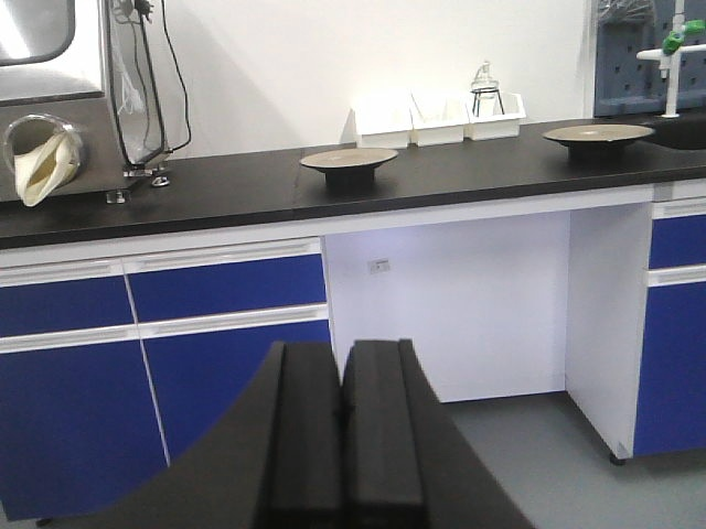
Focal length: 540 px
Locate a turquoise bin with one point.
Not visible.

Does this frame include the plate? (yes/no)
Yes.

